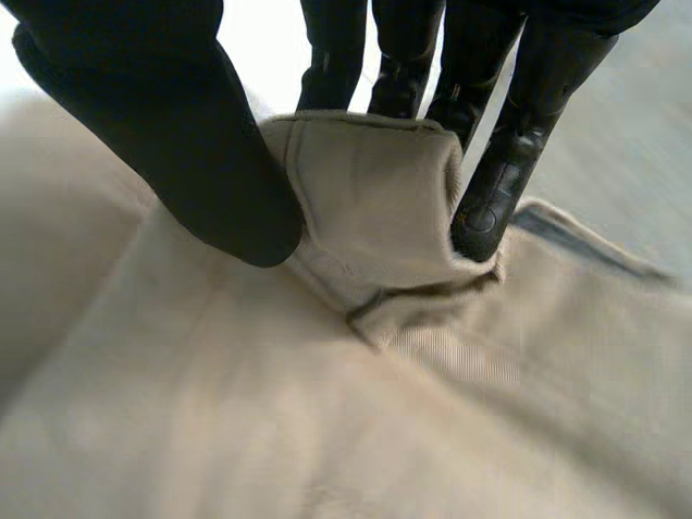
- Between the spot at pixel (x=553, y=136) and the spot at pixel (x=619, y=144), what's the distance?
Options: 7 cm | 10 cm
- 10 cm
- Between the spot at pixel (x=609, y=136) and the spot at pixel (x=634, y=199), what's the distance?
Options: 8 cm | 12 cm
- 12 cm
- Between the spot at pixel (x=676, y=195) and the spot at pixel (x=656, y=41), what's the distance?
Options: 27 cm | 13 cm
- 27 cm
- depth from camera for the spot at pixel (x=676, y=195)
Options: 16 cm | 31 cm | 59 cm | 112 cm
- 59 cm
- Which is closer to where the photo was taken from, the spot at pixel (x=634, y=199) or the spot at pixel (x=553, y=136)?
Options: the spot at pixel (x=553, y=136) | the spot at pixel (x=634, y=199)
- the spot at pixel (x=634, y=199)
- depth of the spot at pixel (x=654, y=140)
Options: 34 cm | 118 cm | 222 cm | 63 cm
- 63 cm
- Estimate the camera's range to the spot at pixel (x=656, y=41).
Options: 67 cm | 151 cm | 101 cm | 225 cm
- 67 cm
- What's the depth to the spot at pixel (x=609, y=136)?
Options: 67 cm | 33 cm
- 67 cm
